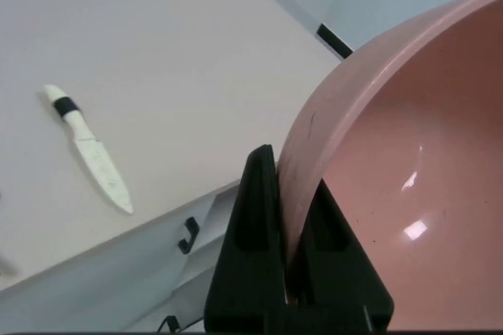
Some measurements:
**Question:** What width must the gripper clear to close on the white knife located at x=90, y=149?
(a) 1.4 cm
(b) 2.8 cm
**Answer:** (b) 2.8 cm

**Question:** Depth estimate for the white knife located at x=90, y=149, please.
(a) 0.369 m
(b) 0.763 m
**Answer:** (a) 0.369 m

